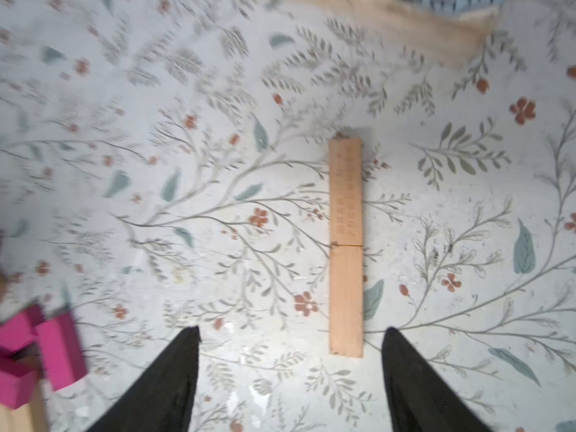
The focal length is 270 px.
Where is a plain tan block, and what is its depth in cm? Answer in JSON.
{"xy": [345, 278], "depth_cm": 20.1}
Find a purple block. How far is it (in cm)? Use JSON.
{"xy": [1, 380], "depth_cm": 25.6}
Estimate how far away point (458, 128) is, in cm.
20.2
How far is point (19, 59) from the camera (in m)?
0.31
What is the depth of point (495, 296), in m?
0.19
